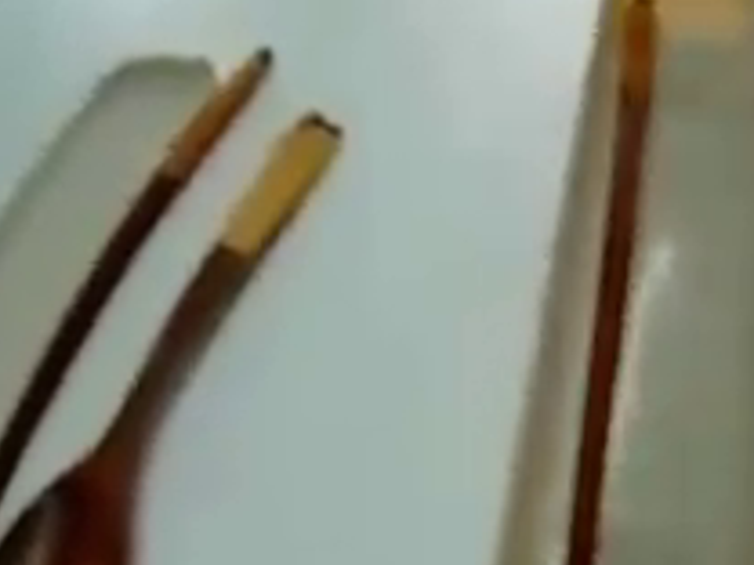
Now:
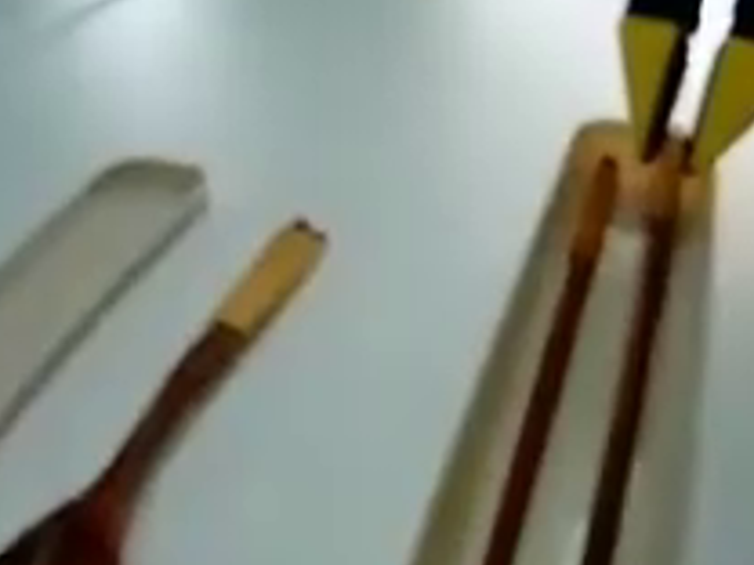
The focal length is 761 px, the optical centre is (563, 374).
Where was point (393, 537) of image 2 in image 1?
[472, 445]
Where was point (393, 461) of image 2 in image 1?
[461, 359]
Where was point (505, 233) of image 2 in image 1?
[548, 83]
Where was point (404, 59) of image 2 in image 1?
out of view
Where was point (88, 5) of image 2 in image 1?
out of view
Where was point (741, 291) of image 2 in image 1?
out of view
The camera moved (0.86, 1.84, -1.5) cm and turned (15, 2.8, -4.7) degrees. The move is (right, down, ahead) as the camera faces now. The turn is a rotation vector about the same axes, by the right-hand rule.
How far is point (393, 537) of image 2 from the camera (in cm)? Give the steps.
Same point in image 1: (472, 445)
Lens distortion: small
Corrected for the turn = (472, 445) rotated by (-15, -2.8, 4.7) degrees = (413, 647)
Disparity in y = 647 - 537 = 110 px
Pixels from centre = 647 - 374 = 273 px
Depth = (focal length · move down - pixels from centre · move ahead) / disparity = (761 · 1.84 - 273 · (-1.5)) / 110 = (1400.24 - (-409.5)) / 110 = 1809.74 / 110 = 16.5 cm
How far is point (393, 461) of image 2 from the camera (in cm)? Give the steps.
Same point in image 1: (461, 359)
Lens distortion: small
Corrected for the turn = (461, 359) rotated by (-15, -2.8, 4.7) degrees = (412, 552)
Disparity in y = 552 - 461 = 91 px
Pixels from centre = 552 - 374 = 178 px
Depth = (focal length · move down - pixels from centre · move ahead) / disparity = (761 · 1.84 - 178 · (-1.5)) / 91 = (1400.24 - (-267)) / 91 = 1667.24 / 91 = 18.3 cm
